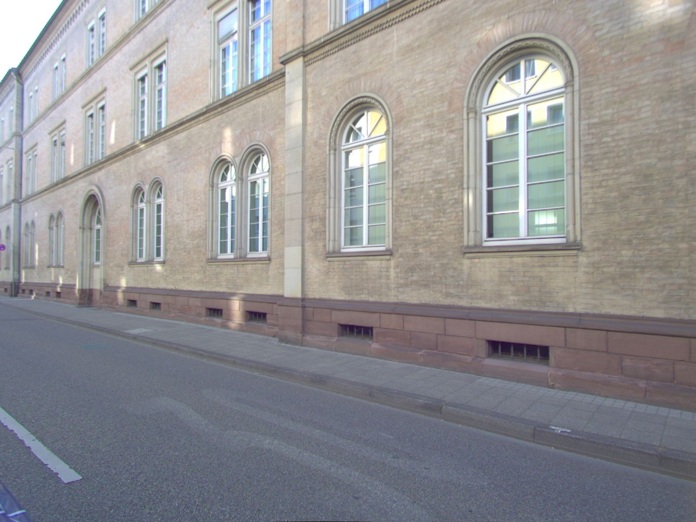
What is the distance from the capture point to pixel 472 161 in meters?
6.51

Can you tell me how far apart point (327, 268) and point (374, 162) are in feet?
6.97

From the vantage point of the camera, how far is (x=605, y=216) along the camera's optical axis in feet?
17.7

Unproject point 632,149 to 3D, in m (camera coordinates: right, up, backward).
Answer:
(3.31, 1.26, -5.24)

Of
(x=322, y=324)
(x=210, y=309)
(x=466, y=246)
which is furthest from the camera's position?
(x=210, y=309)

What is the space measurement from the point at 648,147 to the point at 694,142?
39 cm

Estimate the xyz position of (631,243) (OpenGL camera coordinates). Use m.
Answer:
(3.29, 0.20, -5.22)

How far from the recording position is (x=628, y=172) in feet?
17.2

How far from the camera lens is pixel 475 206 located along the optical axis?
650 centimetres

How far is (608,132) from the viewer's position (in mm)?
5428

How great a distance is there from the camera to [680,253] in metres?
4.93

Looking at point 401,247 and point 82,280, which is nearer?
point 401,247

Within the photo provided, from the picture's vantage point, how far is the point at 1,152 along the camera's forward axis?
29.5m

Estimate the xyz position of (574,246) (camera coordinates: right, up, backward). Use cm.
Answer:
(279, 18, -552)

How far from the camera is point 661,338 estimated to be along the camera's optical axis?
4.98 metres

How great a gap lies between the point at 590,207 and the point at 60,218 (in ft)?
78.0

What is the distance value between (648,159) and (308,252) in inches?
223

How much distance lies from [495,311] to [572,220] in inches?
60.3

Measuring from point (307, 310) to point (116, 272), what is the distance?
11.0m

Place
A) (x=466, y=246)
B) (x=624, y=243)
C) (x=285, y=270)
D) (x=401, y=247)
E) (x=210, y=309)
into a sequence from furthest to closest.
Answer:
(x=210, y=309), (x=285, y=270), (x=401, y=247), (x=466, y=246), (x=624, y=243)

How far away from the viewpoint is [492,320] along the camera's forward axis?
6190mm

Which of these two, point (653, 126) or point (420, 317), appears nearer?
point (653, 126)

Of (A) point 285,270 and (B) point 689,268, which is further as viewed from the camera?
(A) point 285,270
